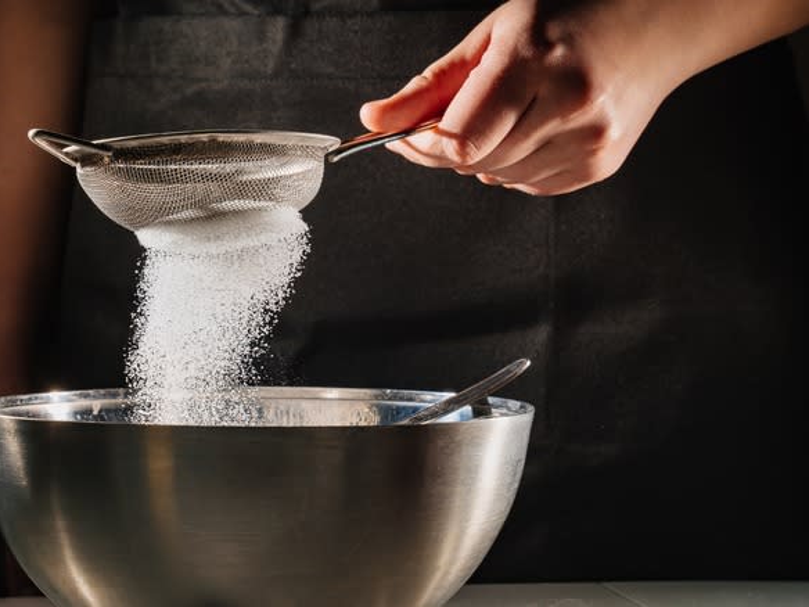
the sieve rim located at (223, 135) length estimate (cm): 10.8
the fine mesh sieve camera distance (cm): 77.2
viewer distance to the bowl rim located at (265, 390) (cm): 74.4
